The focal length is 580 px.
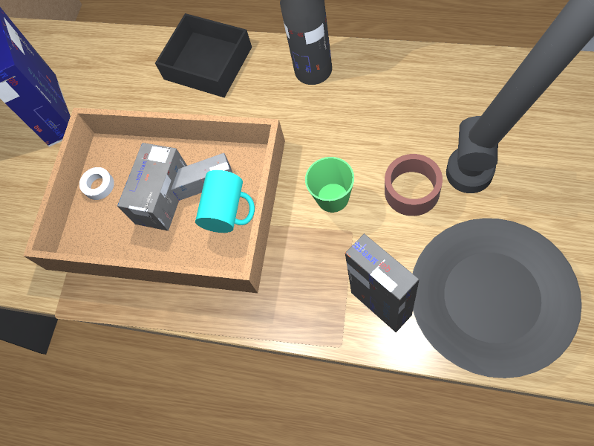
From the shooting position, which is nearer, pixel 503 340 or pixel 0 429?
pixel 503 340

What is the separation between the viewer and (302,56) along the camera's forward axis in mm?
1075

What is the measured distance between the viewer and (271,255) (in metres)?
1.021

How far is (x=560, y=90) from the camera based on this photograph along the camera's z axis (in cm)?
107.5

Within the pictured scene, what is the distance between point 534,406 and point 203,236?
102.3cm

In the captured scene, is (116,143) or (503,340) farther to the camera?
(116,143)

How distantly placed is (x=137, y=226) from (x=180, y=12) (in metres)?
1.399

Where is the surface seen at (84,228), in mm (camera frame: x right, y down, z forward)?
(-396, 10, 1087)

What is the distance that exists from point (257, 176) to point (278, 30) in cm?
120.0

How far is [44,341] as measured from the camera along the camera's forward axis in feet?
5.694

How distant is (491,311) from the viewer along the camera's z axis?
0.932 metres

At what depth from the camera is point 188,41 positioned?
1.231 metres

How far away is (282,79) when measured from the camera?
45.87 inches

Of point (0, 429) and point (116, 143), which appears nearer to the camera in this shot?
point (116, 143)

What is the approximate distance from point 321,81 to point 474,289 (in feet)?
1.626

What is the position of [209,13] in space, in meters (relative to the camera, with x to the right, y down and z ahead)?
(-0.327, -0.786, 2.189)

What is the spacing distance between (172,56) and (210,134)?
21.8cm

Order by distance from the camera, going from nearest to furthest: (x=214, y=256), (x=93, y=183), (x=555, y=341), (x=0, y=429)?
1. (x=555, y=341)
2. (x=214, y=256)
3. (x=93, y=183)
4. (x=0, y=429)

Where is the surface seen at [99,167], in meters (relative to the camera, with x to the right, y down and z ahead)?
(-0.377, -0.105, 1.113)

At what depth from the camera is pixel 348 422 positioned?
5.133ft

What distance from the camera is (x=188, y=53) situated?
121.8 centimetres

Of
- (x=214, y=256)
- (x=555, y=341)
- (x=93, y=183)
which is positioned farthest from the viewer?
(x=93, y=183)

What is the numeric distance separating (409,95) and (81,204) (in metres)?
0.657
